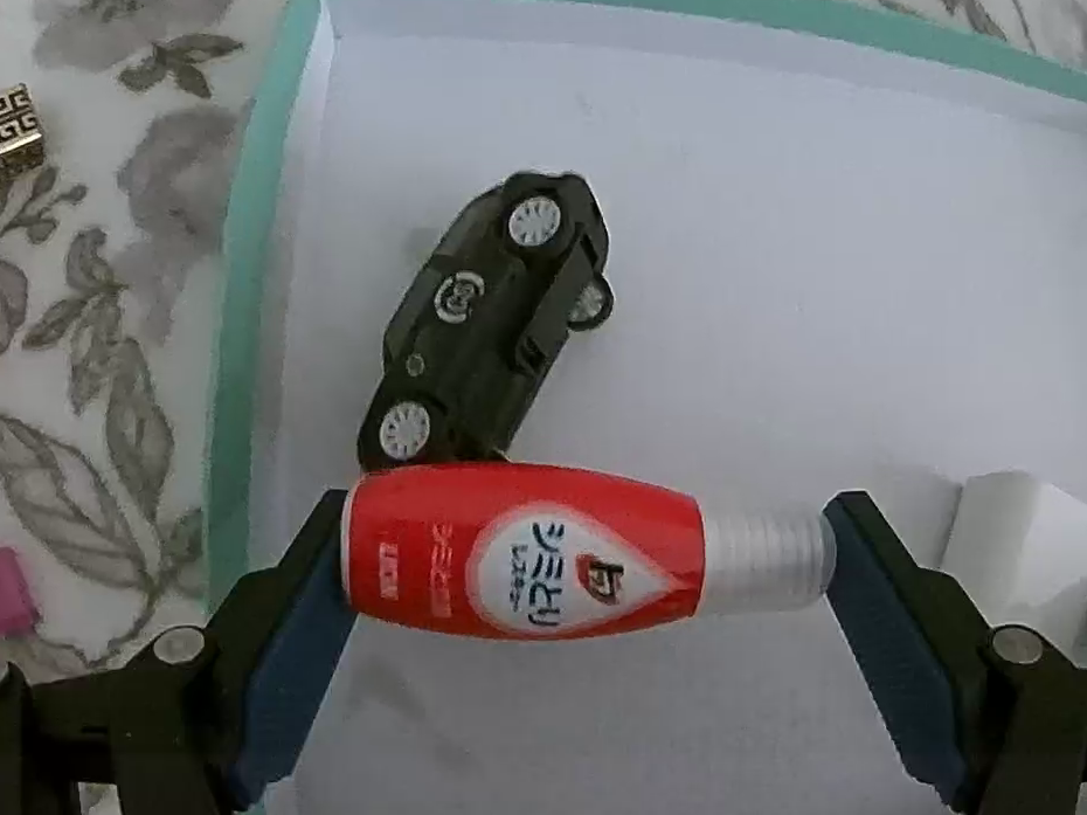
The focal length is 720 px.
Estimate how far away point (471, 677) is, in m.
0.136
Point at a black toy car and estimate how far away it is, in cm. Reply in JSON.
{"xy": [490, 318], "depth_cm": 12.6}
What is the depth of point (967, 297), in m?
0.182
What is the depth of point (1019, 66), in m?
0.184
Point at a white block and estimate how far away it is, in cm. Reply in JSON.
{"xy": [1016, 540], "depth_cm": 13.5}
